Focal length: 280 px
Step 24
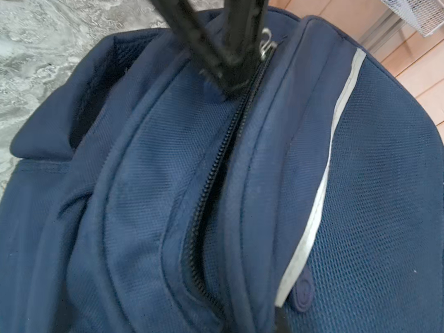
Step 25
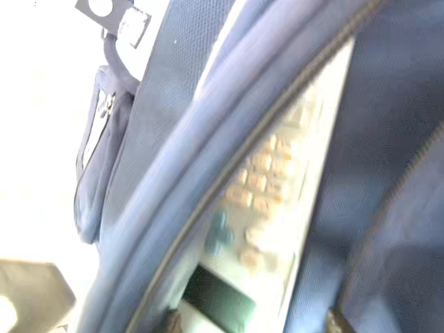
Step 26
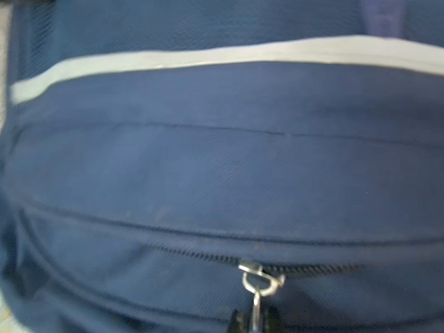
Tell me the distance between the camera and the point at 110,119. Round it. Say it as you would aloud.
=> four inches
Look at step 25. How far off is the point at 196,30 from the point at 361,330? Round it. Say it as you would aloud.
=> five inches
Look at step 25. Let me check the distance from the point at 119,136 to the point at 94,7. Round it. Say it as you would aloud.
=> three inches
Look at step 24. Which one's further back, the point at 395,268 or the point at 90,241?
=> the point at 395,268
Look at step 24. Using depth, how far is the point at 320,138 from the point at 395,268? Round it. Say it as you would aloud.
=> three inches
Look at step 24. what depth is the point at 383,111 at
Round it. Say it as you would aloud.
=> seven inches
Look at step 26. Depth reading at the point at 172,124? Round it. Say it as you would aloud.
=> four inches
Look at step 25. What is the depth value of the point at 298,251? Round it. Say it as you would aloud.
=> four inches
